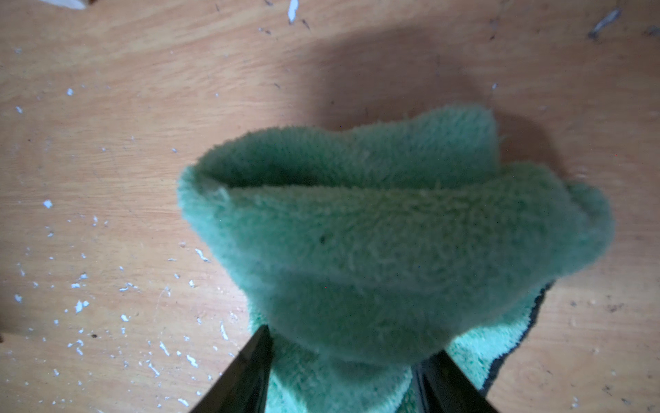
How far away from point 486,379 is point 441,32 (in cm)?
13.2

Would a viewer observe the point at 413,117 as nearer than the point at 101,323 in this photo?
Yes

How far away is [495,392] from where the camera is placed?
0.406 ft

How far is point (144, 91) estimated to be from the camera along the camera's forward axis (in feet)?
0.400

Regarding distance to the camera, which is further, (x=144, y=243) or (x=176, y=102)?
(x=144, y=243)

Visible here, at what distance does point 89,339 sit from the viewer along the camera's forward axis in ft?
0.650

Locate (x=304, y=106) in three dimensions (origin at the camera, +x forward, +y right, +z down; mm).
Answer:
(106, -13, -42)

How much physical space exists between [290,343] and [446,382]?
5.3 centimetres

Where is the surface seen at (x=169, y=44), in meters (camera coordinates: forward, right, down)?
(0.112, -0.080, -0.073)

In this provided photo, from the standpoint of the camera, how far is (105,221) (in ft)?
0.510

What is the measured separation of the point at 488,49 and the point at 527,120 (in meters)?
0.029

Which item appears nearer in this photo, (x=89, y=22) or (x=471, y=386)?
(x=471, y=386)

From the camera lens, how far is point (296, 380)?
0.284 ft

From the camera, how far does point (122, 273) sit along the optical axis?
166mm

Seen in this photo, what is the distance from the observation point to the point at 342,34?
0.095m

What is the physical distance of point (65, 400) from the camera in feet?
0.779

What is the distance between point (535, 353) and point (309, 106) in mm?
155
